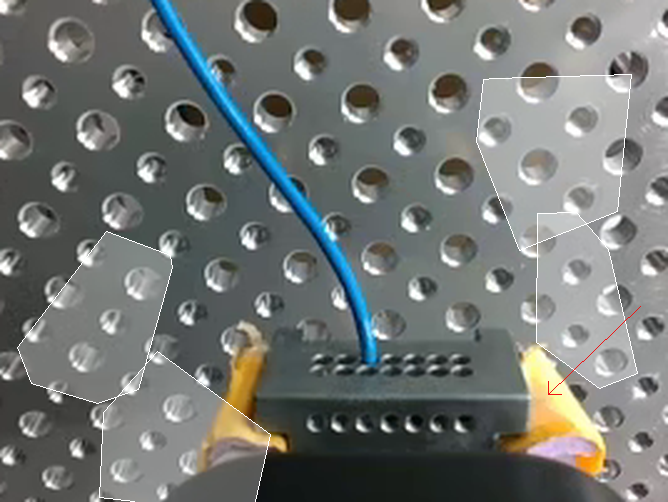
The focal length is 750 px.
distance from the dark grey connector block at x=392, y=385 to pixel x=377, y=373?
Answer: 5 millimeters
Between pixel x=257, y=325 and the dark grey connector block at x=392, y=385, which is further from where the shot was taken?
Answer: Pixel x=257, y=325
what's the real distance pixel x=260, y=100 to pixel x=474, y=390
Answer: 91 millimeters
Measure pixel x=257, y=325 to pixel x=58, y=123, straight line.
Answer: 68 millimeters
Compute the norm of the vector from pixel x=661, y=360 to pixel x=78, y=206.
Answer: 158 millimeters
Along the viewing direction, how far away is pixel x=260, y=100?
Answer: 172 millimeters
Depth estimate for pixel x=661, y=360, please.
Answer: 203 millimeters
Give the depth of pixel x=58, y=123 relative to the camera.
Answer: 174 millimeters
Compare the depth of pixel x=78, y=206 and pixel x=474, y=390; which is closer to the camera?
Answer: Pixel x=474, y=390
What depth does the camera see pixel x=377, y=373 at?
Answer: 115 millimeters
